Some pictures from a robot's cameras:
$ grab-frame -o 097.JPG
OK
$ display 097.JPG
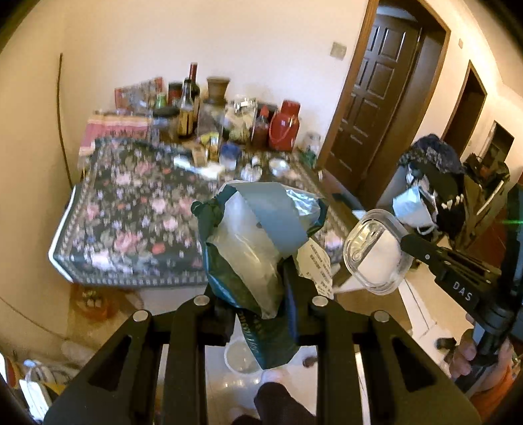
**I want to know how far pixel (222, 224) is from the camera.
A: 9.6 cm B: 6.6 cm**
A

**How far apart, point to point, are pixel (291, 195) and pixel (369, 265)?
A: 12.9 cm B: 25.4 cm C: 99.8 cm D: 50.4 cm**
A

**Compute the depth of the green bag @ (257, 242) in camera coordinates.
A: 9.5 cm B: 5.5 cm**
A

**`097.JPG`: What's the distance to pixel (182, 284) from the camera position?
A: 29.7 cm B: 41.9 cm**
B

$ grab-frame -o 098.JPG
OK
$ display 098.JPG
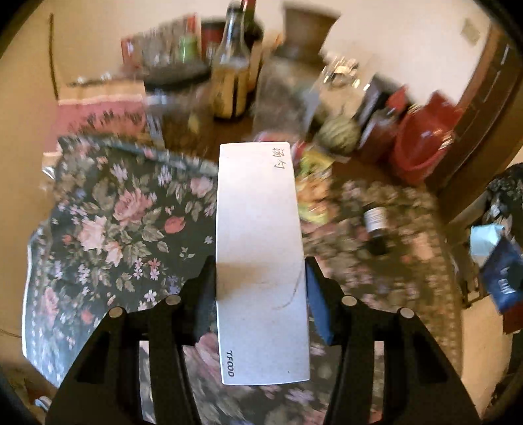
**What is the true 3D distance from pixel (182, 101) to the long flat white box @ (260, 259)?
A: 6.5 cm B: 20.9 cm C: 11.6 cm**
B

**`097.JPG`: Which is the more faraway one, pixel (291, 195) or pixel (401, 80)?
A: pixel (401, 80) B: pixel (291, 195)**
A

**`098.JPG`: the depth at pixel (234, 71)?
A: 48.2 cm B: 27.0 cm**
B

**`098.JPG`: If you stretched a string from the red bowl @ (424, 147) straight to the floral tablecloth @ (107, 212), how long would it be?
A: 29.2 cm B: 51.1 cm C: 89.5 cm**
B

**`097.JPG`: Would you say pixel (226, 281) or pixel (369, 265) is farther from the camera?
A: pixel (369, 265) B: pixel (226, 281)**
A

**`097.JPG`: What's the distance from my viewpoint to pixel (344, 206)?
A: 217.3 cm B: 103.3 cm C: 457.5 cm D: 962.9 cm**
B

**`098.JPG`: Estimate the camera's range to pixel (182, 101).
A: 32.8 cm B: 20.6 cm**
B

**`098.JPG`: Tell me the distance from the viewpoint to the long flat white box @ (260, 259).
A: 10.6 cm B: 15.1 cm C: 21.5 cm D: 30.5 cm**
A

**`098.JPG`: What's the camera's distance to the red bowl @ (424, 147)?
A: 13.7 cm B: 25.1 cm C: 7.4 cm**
B

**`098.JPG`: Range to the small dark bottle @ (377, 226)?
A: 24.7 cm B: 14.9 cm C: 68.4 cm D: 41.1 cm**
A

